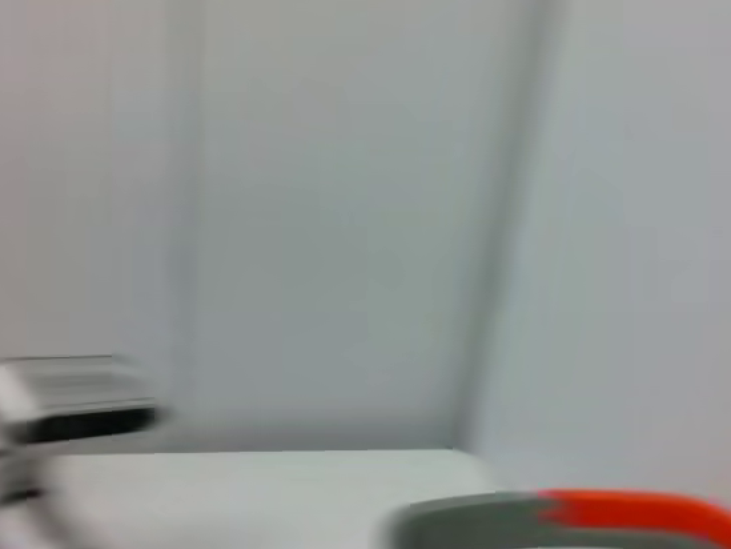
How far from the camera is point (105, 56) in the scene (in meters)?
0.67

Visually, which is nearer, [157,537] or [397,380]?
[157,537]

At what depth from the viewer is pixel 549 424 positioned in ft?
2.61

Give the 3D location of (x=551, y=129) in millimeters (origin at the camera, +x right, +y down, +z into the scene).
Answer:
(180, -139, 781)

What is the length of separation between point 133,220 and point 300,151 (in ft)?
0.54

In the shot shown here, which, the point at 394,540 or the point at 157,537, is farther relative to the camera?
the point at 157,537

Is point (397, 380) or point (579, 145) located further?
point (397, 380)

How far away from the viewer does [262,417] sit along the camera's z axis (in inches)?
33.52

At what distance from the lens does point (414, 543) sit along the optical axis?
0.45m

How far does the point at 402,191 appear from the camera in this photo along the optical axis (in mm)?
790

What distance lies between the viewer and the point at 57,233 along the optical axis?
72.4 centimetres

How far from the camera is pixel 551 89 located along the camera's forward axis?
0.78 meters

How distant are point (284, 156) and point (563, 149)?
0.26m

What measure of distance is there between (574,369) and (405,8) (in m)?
0.36

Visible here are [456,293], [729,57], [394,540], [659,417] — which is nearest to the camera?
[394,540]

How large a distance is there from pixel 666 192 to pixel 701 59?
10.1 centimetres

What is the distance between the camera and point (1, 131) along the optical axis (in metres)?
0.68

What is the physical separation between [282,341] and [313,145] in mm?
205

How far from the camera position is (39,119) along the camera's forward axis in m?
0.68

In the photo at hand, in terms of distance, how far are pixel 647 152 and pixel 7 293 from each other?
56.4cm

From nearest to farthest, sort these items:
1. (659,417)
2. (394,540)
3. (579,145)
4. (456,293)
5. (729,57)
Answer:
(394,540) < (729,57) < (659,417) < (579,145) < (456,293)

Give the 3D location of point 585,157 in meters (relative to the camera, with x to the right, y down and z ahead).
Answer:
(0.198, -0.105, 0.730)

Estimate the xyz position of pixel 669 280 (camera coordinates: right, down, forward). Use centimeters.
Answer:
(23.7, 0.5, 63.1)
